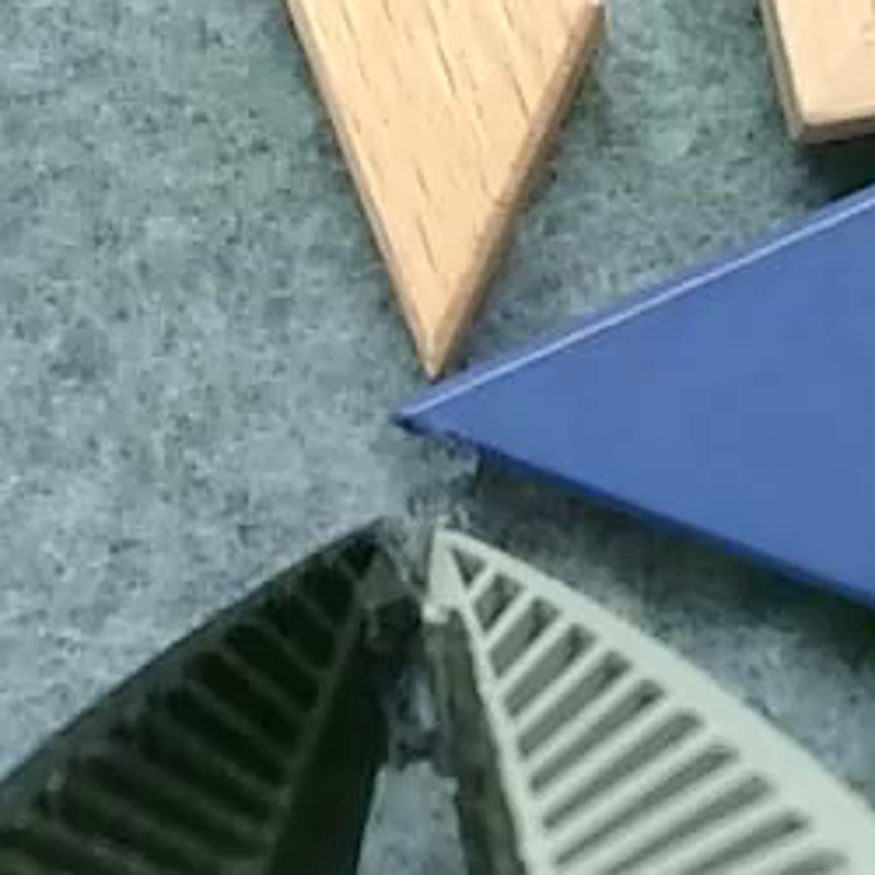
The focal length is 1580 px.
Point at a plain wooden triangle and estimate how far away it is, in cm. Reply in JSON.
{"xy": [432, 96], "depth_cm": 13.2}
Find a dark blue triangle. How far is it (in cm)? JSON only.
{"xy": [841, 362], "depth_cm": 12.6}
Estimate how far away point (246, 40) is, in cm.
14.2
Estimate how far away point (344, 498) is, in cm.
13.8
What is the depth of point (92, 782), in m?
0.096
